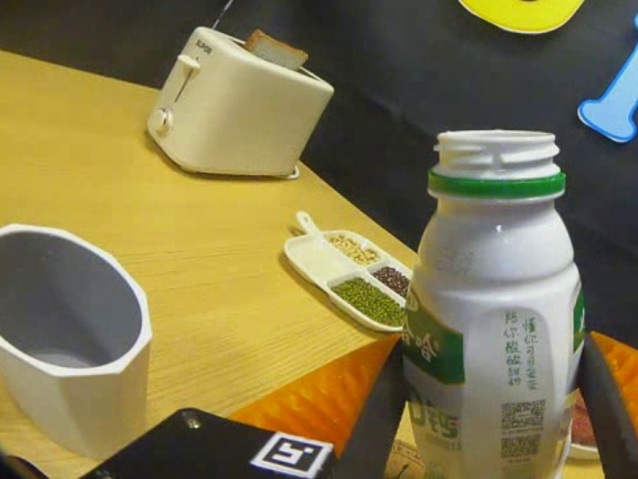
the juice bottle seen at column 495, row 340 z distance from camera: 10.4cm.
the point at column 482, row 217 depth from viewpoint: 10.3cm.
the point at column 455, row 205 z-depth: 10.8cm.
